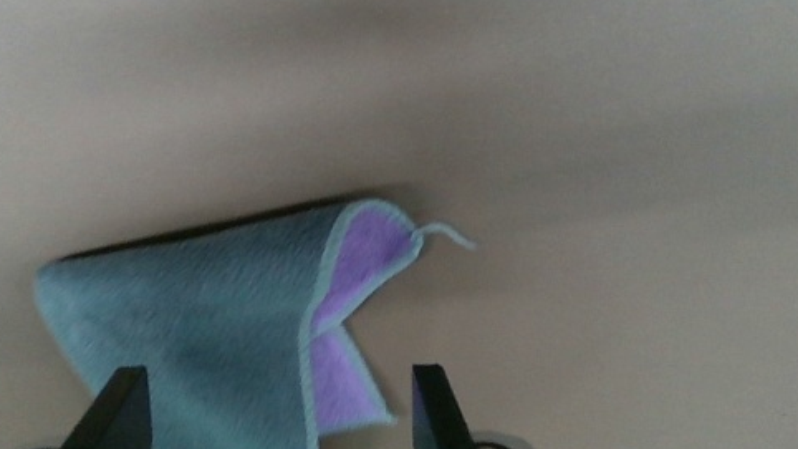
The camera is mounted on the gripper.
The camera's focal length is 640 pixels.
### fingertips—the towel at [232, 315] distance?
9.5 cm

